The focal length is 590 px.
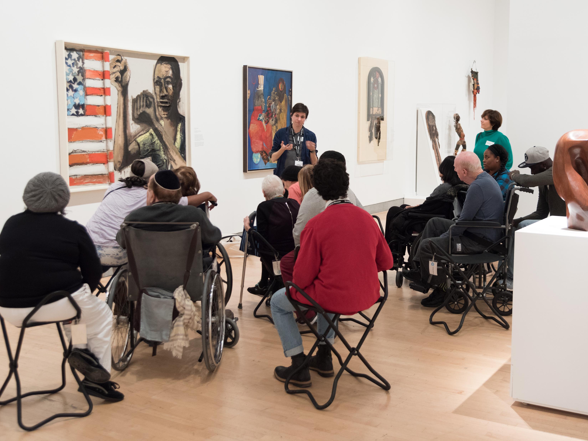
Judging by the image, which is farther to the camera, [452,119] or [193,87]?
[452,119]

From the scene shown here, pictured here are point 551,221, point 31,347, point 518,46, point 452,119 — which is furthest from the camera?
point 452,119

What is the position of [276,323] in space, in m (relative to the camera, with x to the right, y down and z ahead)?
(-0.10, 0.60, 3.48)

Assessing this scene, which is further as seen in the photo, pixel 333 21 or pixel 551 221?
pixel 333 21

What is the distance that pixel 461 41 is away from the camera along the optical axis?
1417 cm

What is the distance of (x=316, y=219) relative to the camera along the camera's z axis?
324cm

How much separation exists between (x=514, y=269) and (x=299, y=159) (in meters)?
4.53

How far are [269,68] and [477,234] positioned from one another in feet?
15.4

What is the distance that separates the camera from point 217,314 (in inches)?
151

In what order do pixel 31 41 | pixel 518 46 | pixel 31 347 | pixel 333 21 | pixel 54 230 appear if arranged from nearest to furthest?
1. pixel 54 230
2. pixel 31 347
3. pixel 31 41
4. pixel 518 46
5. pixel 333 21

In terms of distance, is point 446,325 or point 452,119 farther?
point 452,119

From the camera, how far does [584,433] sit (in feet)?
9.49

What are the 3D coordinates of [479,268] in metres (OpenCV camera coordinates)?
(1.74, 0.45, 5.51)

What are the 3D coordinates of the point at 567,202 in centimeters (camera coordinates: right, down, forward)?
(152, -10, 326)

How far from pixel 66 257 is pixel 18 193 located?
2.88 m

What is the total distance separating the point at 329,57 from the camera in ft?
31.7

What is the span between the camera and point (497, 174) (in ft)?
19.0

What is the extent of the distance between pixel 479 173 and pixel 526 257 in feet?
5.85

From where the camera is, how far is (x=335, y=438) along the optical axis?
2.87 metres

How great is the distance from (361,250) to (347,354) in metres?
1.14

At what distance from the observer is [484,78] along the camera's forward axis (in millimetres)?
15867

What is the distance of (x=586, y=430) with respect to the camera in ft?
9.60

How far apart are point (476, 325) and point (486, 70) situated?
12.7 metres
